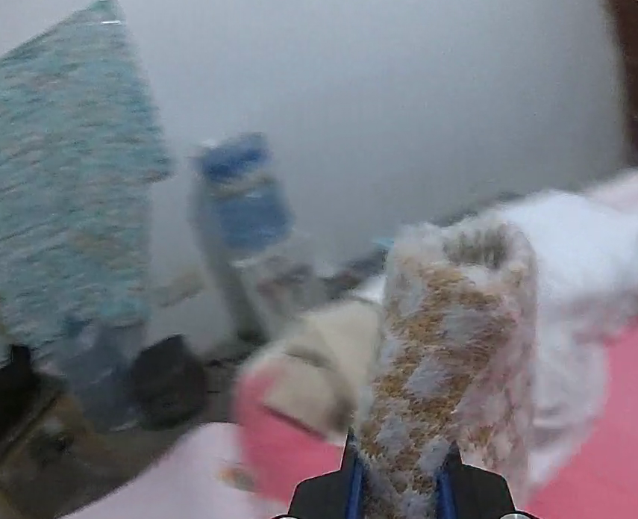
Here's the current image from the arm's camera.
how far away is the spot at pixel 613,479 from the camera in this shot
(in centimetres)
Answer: 27.4 cm
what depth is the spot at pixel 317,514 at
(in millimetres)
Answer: 81 mm
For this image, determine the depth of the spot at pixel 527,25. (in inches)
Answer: 69.4 in
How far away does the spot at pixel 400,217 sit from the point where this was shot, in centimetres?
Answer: 180.5 cm
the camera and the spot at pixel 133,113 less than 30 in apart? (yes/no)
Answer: no
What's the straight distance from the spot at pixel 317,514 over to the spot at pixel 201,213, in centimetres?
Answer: 165.6 cm
